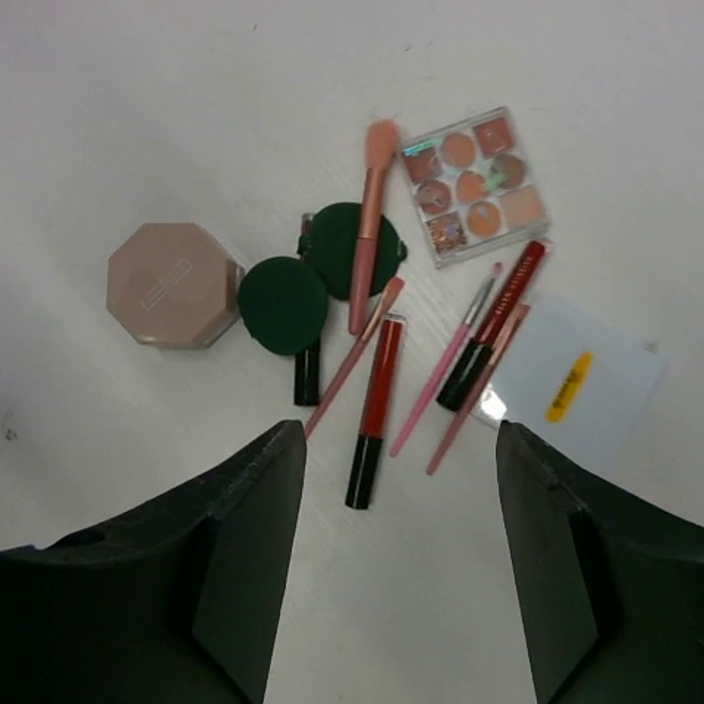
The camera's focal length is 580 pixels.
A gripper sweeps horizontally across the image from the right edge to the left edge. Which does it pass first, the pink octagonal compact at (172, 285) or the pink-squared palette at (473, 184)?
(A) the pink-squared palette
(B) the pink octagonal compact
Answer:
(A)
Loading items starting from the right side of the image, is the pink-squared palette at (473, 184) loaded before or after the pink octagonal compact at (172, 285)?
(A) before
(B) after
Answer:
(A)
The white card at (572, 385) would linger in the frame longest under a pan in which direction, right or left?
(A) left
(B) right
Answer:
(B)
